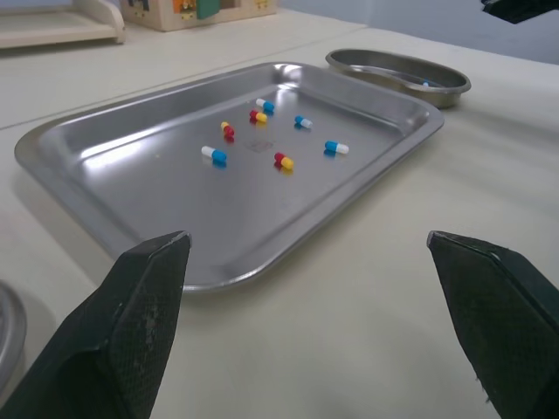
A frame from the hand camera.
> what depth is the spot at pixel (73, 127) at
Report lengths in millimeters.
253
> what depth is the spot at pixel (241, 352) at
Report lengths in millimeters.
150
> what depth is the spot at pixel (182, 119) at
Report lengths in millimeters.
316
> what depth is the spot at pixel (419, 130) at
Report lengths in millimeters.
284
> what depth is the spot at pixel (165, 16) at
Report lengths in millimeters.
562
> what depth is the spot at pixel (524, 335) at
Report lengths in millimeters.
64
